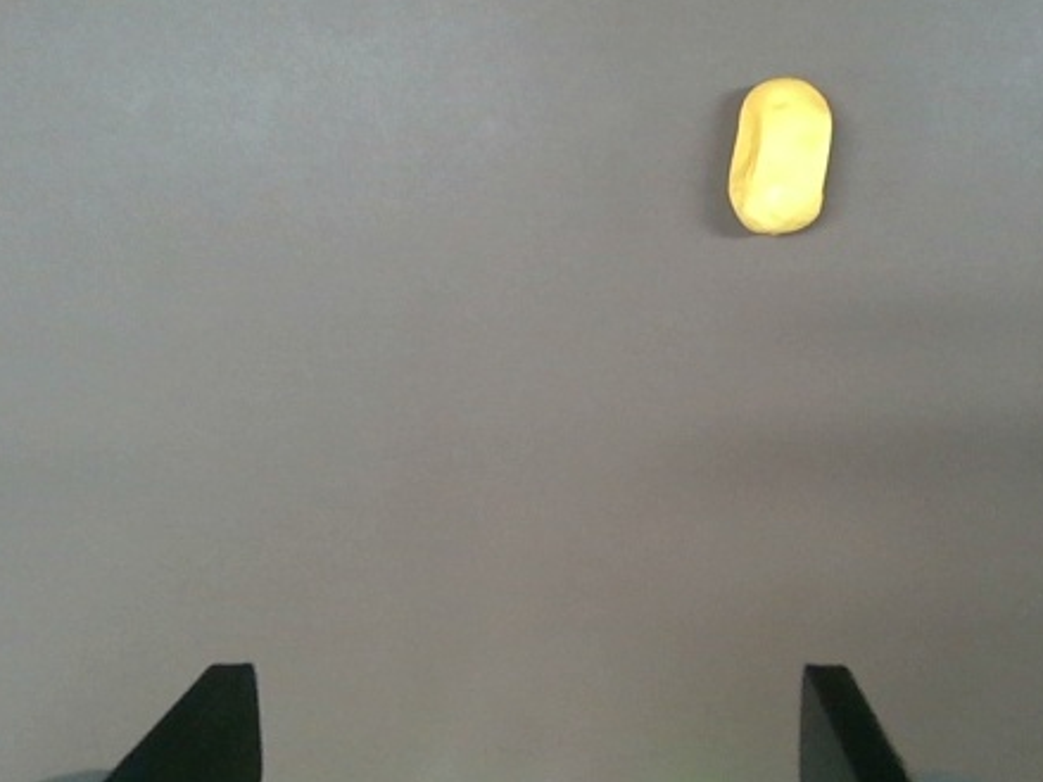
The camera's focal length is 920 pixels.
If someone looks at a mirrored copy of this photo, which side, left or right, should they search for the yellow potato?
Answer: left
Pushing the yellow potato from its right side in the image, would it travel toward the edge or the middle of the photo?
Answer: the middle
